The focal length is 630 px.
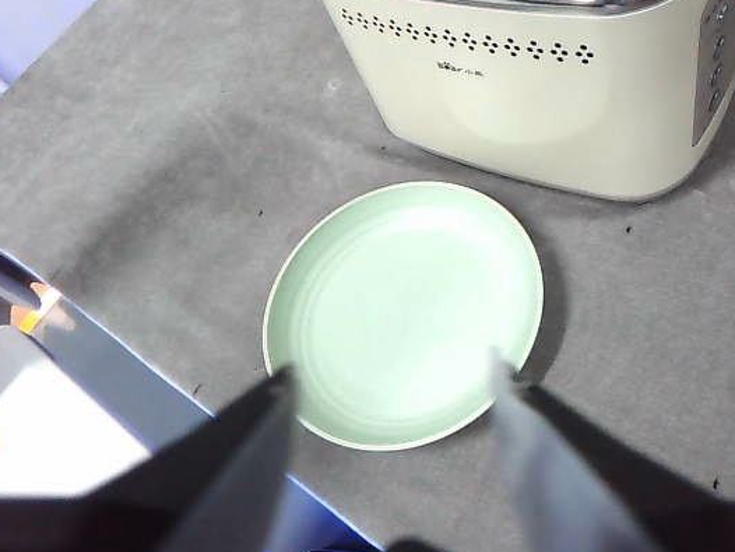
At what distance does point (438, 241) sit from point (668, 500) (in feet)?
1.274

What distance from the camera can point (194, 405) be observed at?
480mm

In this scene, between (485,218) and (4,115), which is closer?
(485,218)

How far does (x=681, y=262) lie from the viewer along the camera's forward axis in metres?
0.390

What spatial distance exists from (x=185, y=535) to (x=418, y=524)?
0.325m

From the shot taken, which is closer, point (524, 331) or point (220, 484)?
point (220, 484)

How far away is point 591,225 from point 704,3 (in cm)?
16.3

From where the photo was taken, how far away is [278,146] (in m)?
0.585

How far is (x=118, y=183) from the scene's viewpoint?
2.104 ft

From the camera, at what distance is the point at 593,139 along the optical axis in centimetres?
36.5

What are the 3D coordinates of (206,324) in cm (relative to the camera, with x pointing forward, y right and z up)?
(51.3, -12.9, -3.9)

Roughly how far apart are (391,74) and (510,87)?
0.316 feet

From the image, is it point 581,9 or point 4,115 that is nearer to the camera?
point 581,9

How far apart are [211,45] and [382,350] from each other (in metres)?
0.448

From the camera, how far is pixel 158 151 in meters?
0.645

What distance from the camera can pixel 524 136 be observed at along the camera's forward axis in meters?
0.396

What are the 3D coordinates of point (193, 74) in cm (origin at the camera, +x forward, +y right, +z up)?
(69.0, -18.8, 21.9)

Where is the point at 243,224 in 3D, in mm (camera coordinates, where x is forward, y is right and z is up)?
(552, -107, 45)

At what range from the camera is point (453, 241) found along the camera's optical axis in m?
0.457

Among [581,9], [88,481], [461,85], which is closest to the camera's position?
[581,9]

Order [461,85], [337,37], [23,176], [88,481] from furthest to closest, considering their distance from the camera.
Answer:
[23,176], [337,37], [88,481], [461,85]

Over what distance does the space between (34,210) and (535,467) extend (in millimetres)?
680

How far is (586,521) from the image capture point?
87 mm
